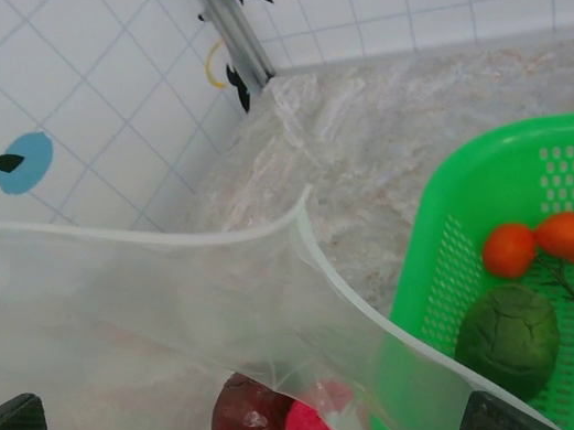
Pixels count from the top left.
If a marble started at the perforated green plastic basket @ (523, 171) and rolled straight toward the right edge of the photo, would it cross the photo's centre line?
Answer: no
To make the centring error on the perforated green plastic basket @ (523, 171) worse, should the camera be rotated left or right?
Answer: left
